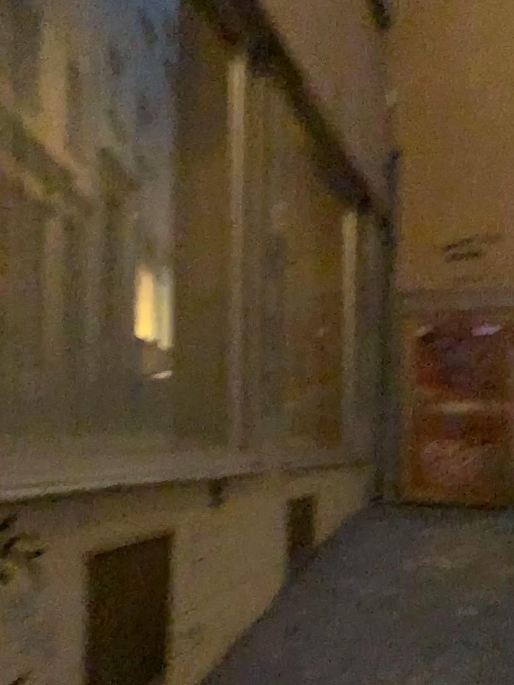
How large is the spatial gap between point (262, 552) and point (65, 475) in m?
1.72

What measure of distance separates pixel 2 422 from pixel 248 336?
6.36 feet

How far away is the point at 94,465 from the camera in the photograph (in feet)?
7.63

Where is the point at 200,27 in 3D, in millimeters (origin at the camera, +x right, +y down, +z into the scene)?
(-205, -1127, 3712)

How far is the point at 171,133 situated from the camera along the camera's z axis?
11.8ft

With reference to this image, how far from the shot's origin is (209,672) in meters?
3.33

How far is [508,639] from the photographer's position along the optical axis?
11.6 feet

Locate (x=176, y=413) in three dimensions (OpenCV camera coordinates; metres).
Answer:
(-0.28, 0.24, 3.51)

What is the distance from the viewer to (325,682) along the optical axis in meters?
3.19

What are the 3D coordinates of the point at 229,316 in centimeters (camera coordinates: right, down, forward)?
(-11, -10, 392)

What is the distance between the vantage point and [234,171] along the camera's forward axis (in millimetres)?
3987

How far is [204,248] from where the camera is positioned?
12.4ft

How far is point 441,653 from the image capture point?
3.41 m

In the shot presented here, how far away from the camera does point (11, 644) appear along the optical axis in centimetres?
197
